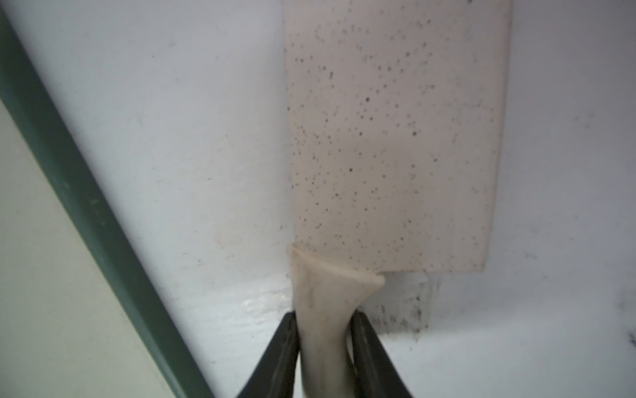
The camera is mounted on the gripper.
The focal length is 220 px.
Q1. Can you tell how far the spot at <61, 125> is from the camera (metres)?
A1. 0.085 metres

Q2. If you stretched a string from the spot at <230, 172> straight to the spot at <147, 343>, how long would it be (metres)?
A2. 0.082 metres

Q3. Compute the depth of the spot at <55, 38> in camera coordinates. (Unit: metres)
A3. 0.079 metres

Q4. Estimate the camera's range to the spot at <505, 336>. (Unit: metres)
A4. 0.087 metres

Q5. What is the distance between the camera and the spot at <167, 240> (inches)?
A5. 3.7 inches

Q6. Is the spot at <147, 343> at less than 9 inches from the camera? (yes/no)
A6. yes

